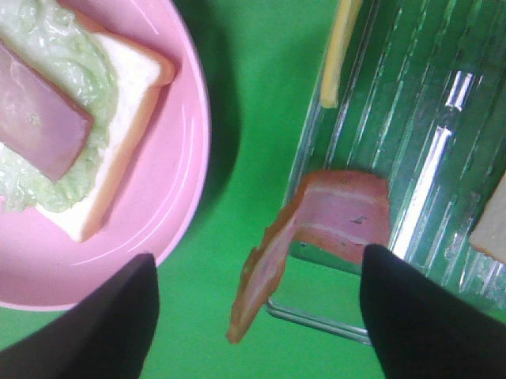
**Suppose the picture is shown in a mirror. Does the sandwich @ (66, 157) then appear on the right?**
Yes.

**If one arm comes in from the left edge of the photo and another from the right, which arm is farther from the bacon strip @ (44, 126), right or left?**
Right.

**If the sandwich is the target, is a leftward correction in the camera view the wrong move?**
No.

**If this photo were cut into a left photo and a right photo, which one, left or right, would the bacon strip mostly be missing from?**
Right.

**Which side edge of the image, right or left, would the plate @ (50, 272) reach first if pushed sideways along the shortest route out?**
Left.

